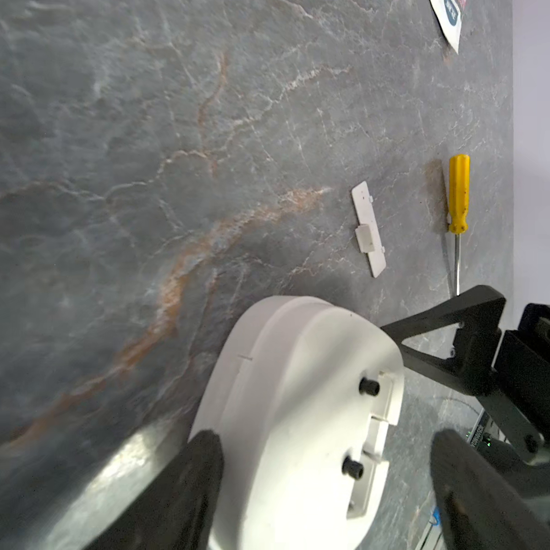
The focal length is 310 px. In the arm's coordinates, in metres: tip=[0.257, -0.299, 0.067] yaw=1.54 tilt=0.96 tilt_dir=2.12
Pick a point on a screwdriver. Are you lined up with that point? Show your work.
Screwdriver: pixel (459, 200)
Going straight down, the gripper lands at: (300, 435)
Error right in the picture ~ 0.229 m
Error up in the picture ~ 0.110 m
Picture right, in the arm's axes = (cos(yaw), sin(yaw)) = (cos(1.54), sin(1.54)) = (0.031, 1.000)
Picture up, in the arm's axes = (-sin(yaw), cos(yaw)) = (-1.000, 0.031)
Move = error right * picture right + error up * picture up = 0.229 * (0.031, 1.000) + 0.110 * (-1.000, 0.031) = (-0.103, 0.232) m
Goal = tip + move = (0.257, -0.299) + (-0.103, 0.232) = (0.154, -0.067) m
Distance to move = sqrt((-0.103)**2 + 0.232**2) = 0.254 m
Lined up (within 0.02 m)? 0.254 >= 0.02, so no
